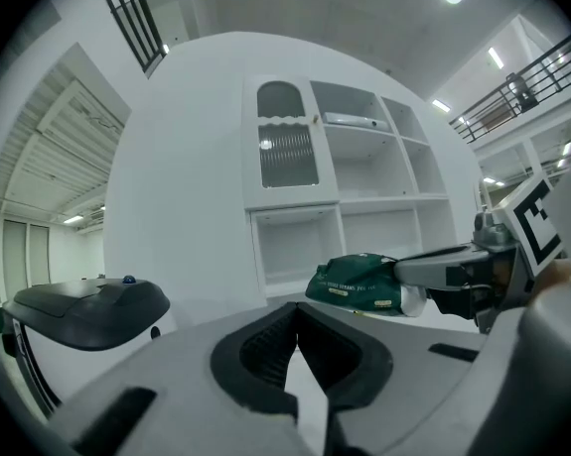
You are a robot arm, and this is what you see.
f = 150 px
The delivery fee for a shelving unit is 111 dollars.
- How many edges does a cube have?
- A cube has 12 edges.
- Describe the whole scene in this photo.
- A robot's gripper is in the foreground, facing a white wall panel with a white shelving unit. Another robotic gripper on the right is holding a green bag. Behind the panel is a bright indoor space with ceiling lights and black railings on an upper level.
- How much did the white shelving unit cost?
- Can't tell from the photo.
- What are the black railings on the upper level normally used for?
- Preventing people from falling.
- Note to self: check how much farther the spot at [219, 173] is from the camera than the pack @ [359, 284]. Tell me briefly.
- Estimated 0.549 m.
- please estimate depth for the spot at [277, 194]
Answer in a sentence.
- The camera is 0.441 m from the spot at [277, 194].
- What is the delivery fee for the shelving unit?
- The delivery fee is 111 dollars.
